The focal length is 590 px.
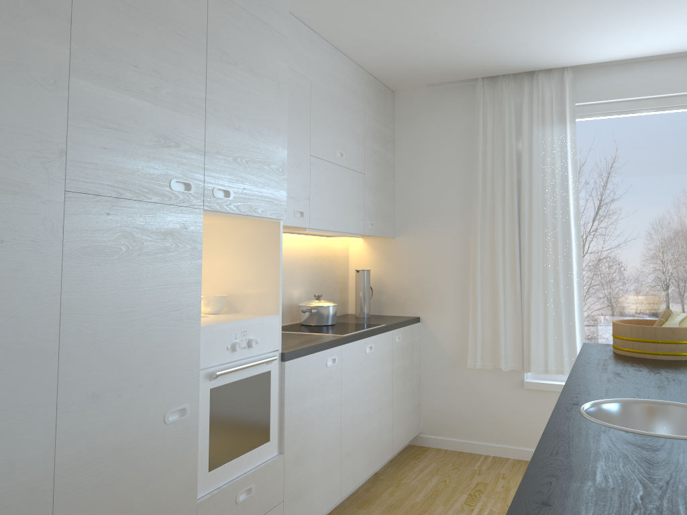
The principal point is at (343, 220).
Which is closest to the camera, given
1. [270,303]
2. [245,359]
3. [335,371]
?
[245,359]

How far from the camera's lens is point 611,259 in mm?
4044

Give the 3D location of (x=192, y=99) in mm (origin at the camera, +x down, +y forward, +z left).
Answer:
(-434, 2138, 542)

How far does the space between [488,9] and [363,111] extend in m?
1.20

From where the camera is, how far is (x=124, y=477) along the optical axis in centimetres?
180

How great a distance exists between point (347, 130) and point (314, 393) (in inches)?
67.7

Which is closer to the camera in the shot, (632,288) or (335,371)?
(335,371)

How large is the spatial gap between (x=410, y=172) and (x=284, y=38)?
207 cm

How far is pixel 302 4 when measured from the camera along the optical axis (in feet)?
10.2

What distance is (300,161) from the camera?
10.7 ft

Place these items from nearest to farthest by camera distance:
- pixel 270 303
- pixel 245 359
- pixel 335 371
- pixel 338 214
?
pixel 245 359 → pixel 270 303 → pixel 335 371 → pixel 338 214

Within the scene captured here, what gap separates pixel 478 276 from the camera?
4.24 meters

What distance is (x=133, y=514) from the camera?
71.9 inches

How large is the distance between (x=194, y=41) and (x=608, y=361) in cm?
208

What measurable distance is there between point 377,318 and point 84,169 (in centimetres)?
293

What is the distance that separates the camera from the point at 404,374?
162 inches

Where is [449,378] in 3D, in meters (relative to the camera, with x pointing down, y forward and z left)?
(1.17, 4.36, -0.78)

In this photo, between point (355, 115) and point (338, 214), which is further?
point (355, 115)

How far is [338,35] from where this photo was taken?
11.6 ft

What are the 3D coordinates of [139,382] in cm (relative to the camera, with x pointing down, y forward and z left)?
(51, 187, 64)

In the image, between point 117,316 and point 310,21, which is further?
point 310,21

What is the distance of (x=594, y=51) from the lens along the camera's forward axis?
377 cm

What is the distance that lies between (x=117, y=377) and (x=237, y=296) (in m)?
1.02
